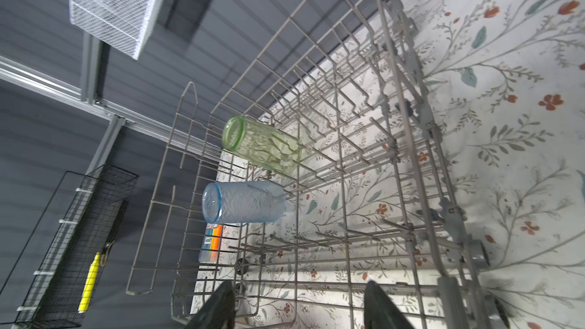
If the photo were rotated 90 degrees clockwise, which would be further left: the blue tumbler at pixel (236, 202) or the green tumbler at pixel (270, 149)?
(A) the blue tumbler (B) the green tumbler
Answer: A
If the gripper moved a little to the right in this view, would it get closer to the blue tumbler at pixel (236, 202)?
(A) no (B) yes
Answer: A
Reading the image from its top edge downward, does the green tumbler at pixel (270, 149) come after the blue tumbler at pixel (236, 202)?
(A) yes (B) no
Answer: B
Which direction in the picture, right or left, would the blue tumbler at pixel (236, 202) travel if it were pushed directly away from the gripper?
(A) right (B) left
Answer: B
